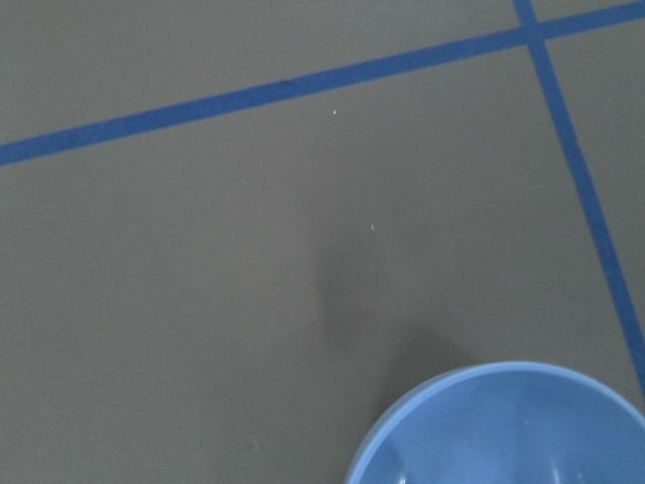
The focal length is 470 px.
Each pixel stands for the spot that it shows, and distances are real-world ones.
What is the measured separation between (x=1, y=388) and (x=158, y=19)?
0.612 ft

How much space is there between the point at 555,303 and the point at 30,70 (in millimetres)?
280

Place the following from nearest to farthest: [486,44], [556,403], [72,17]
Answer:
1. [556,403]
2. [72,17]
3. [486,44]

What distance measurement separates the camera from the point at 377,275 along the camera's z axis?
0.229 meters

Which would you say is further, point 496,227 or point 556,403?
point 496,227

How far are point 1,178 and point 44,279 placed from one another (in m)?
0.051

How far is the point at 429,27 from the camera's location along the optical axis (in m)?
0.242

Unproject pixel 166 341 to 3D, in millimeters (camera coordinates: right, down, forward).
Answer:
(-72, 45, 216)

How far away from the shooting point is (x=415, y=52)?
0.240m

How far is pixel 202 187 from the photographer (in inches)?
8.81

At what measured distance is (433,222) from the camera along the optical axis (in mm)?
234

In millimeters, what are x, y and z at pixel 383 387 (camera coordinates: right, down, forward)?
(29, 69, 224)

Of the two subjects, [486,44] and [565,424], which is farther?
[486,44]

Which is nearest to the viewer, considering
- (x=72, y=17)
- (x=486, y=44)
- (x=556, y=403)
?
(x=556, y=403)

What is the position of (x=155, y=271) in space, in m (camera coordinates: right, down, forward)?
(-0.078, 0.013, 0.218)

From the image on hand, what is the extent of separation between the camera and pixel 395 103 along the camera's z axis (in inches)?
9.32

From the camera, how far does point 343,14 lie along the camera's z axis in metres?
0.238

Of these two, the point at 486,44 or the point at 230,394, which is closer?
the point at 230,394

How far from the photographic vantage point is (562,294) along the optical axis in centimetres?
23.7

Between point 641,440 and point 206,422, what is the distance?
0.184 m

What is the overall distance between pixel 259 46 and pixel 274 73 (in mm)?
15

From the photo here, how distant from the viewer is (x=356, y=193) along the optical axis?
231 millimetres

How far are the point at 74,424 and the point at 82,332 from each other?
0.041 meters
